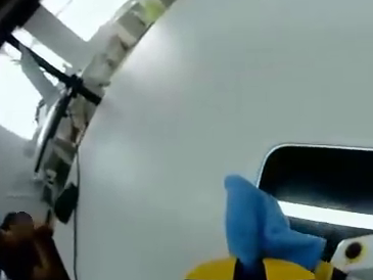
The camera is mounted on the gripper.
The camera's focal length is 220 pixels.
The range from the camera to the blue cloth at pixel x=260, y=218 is 11.0 centimeters.
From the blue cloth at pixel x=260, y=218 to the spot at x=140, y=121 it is 26.7 centimeters.
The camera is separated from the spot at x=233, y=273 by 8.0 centimeters.
